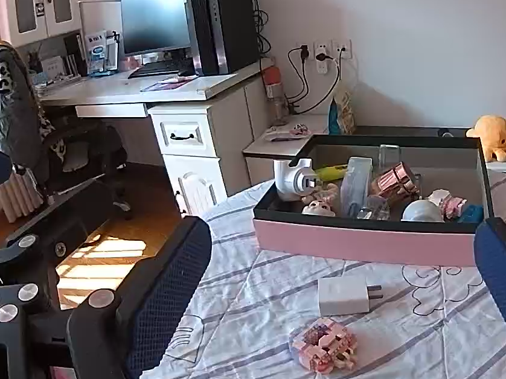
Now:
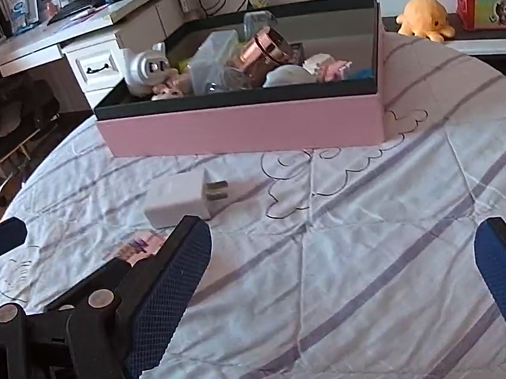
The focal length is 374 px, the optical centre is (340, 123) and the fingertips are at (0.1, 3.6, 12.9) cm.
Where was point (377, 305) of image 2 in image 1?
[495, 371]
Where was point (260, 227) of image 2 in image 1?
[410, 321]
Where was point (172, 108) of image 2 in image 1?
[327, 224]
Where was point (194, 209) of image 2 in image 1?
[359, 305]
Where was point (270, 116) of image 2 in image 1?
[410, 241]
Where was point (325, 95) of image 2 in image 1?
[454, 232]
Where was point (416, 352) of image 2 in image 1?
out of view
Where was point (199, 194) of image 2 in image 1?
[366, 295]
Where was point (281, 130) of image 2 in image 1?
[417, 251]
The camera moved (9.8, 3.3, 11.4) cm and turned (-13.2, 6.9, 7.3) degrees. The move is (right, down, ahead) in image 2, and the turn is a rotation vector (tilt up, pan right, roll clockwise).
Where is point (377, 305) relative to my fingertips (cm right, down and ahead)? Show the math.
In image 1: (495, 371)
Lens distortion: too large to triangulate
Estimated depth: about 17.9 cm
Right of the camera: about 2.0 cm
Down from the camera: about 9.6 cm
Offset = (right, down, depth) - fingertips = (2.0, 9.6, 17.9) - (0.1, 3.6, 12.9) = (1.9, 6.0, 5.0) cm
Would the fingertips close on that exact spot? no
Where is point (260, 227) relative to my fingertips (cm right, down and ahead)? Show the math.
In image 1: (410, 321)
Lens distortion: too large to triangulate
Estimated depth: about 23.9 cm
Right of the camera: about -5.3 cm
Down from the camera: about 7.0 cm
Offset = (right, down, depth) - fingertips = (-5.3, 7.0, 23.9) - (0.1, 3.6, 12.9) = (-5.4, 3.4, 11.0) cm
Would the fingertips close on that exact spot? no
